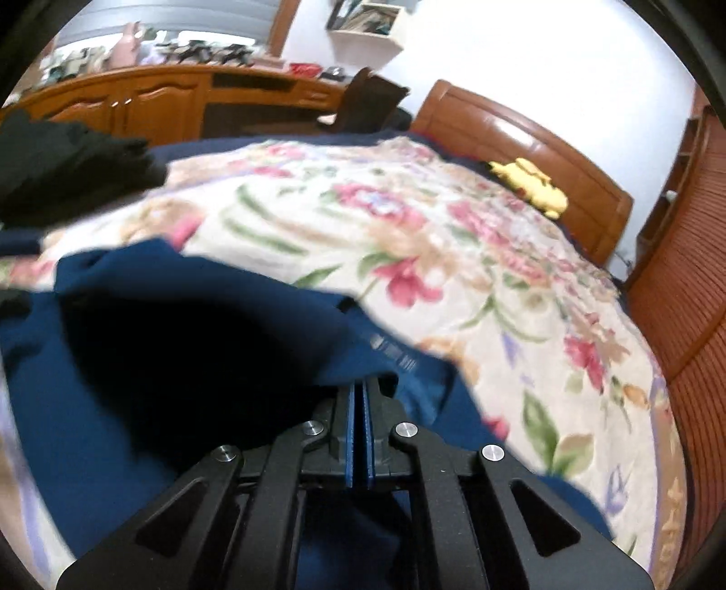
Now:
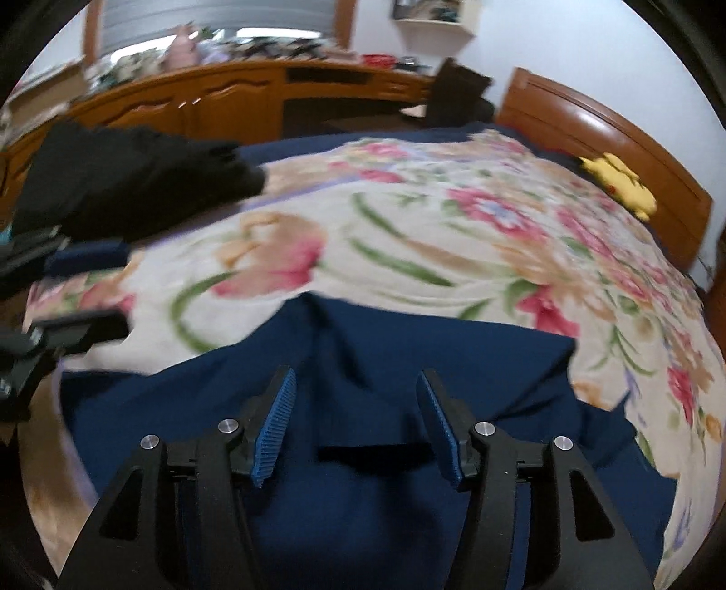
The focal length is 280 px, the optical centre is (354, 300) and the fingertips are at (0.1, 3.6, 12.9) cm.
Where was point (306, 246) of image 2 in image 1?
[187, 224]
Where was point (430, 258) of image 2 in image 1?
[294, 234]
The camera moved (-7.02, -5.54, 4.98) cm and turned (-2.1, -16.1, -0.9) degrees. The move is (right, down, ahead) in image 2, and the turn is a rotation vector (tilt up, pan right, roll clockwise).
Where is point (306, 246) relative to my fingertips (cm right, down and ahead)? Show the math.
In image 1: (187, 224)
Lens distortion: too large to triangulate
Depth by eye ≈ 30.6 cm
Right of the camera ≈ -5.4 cm
Down from the camera ≈ -6.1 cm
From the fingertips = (right, down, depth) - fingertips = (-5.4, -6.1, 30.6) - (0.1, 3.6, 12.9) = (-5.5, -9.7, 17.7) cm
Between the fingers? no
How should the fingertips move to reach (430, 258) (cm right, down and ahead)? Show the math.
In image 1: (294, 234)
Lens distortion: too large to triangulate
Depth by eye ≈ 32.3 cm
Right of the camera ≈ 9.1 cm
Down from the camera ≈ -5.0 cm
From the fingertips = (right, down, depth) - fingertips = (9.1, -5.0, 32.3) - (0.1, 3.6, 12.9) = (9.0, -8.6, 19.4) cm
Between the fingers? no
